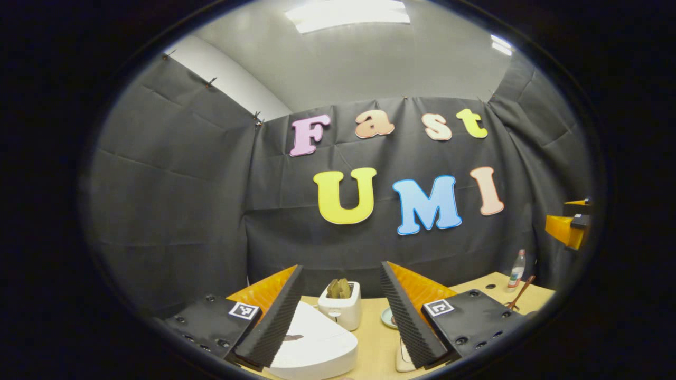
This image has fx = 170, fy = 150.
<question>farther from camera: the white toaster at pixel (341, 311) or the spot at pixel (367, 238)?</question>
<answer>the spot at pixel (367, 238)</answer>
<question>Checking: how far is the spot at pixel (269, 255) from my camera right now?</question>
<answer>91.6 centimetres</answer>
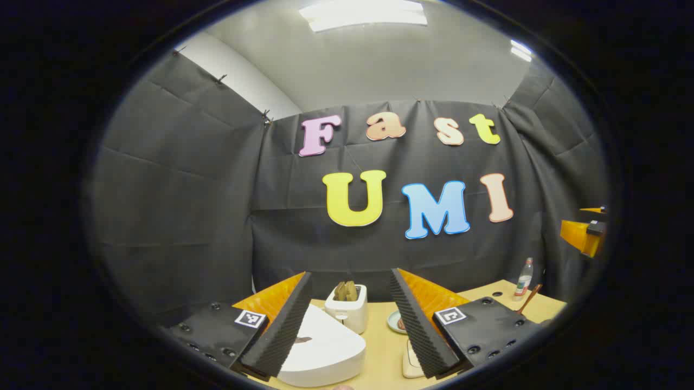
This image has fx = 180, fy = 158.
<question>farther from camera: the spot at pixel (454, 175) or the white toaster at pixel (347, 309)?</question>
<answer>the spot at pixel (454, 175)</answer>
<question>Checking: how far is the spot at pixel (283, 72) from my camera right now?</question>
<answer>199.6 centimetres</answer>
